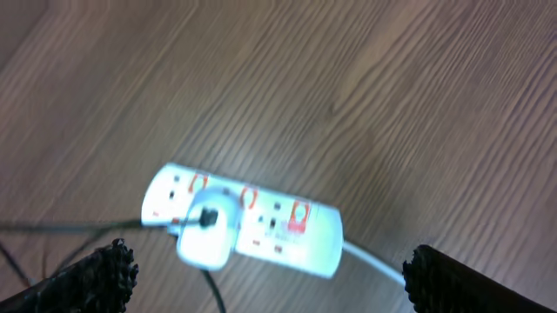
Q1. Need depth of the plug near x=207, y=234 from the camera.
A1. 9.8 in

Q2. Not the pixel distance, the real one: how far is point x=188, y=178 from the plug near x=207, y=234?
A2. 2.7 in

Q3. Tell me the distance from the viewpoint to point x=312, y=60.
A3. 12.7 in

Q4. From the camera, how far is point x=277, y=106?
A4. 12.5 in

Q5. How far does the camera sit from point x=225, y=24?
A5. 13.2 in

